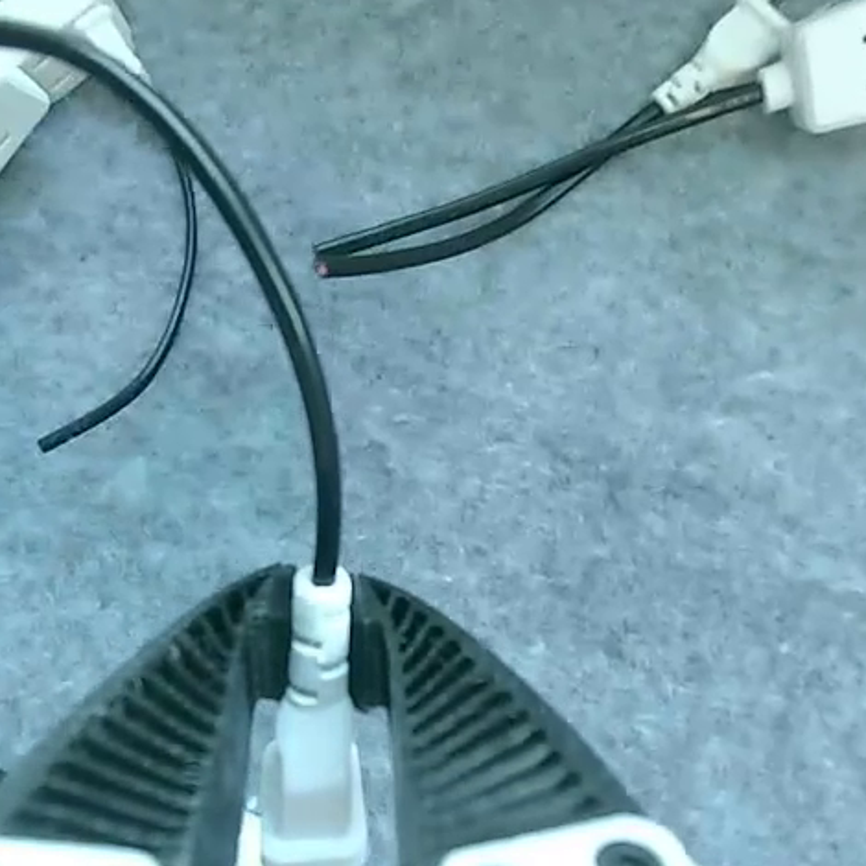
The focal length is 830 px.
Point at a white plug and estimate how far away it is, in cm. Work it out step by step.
Pixel: (743, 41)
Edges: (702, 43), (741, 80)
Size in the image = √((741 − 702)² + (80 − 43)²) = 54 px
Actual size ≈ 1.5 cm
Depth = focal length × actual size / size in the image = 830 × 1.5 / 54 = 23.1 cm
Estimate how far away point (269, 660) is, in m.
0.115
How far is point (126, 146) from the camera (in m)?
0.272
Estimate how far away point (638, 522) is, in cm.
21.0
